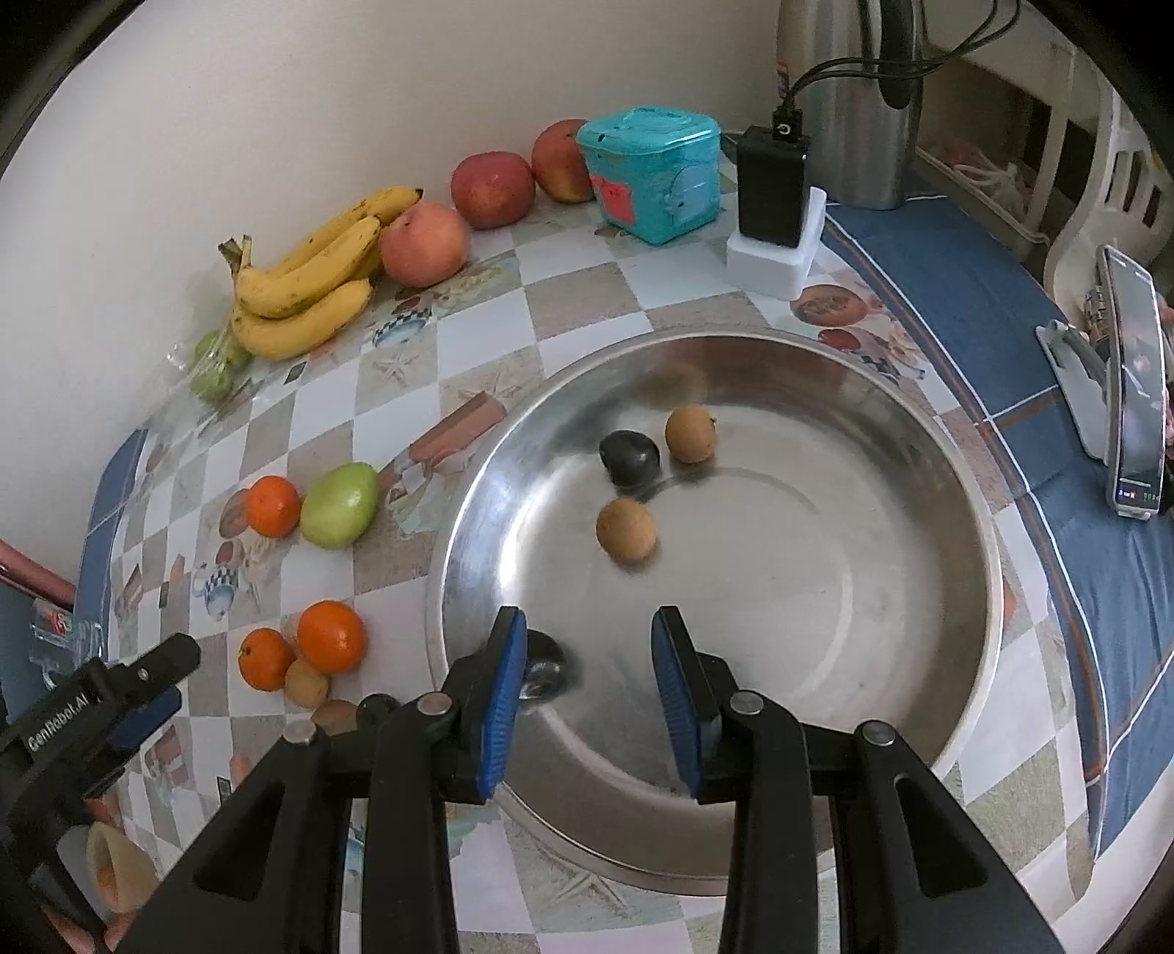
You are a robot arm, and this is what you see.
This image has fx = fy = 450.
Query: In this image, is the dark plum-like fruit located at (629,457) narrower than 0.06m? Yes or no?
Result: Yes
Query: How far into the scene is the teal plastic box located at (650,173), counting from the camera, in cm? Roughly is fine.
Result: 22cm
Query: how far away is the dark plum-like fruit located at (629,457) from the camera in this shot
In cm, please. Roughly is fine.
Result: 19cm
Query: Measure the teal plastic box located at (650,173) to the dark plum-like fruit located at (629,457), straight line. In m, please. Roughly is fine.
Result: 0.19m
